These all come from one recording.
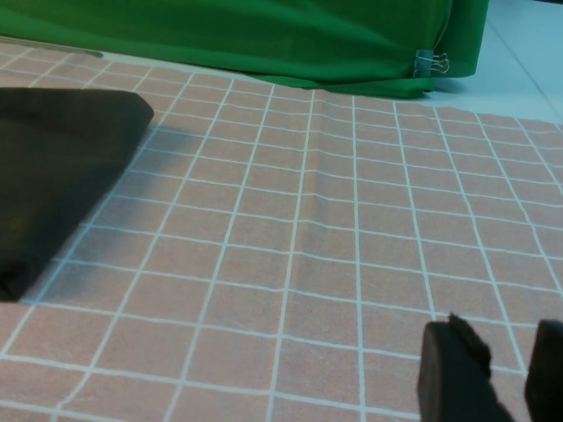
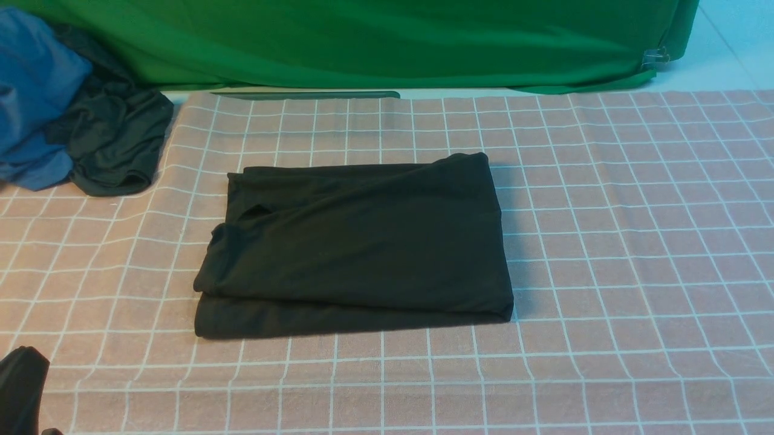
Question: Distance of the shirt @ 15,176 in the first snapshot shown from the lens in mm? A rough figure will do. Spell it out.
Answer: three hundred eighty-seven millimetres

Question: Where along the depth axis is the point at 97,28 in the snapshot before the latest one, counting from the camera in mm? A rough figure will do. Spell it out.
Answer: six hundred sixty-eight millimetres

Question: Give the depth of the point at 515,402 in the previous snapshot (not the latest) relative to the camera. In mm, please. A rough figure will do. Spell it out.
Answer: two hundred ninety-two millimetres

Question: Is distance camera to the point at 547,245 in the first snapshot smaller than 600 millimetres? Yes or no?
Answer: yes

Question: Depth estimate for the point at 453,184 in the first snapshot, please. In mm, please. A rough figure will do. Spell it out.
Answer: four hundred ninety millimetres

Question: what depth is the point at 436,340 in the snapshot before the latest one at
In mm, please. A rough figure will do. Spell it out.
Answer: one hundred one millimetres

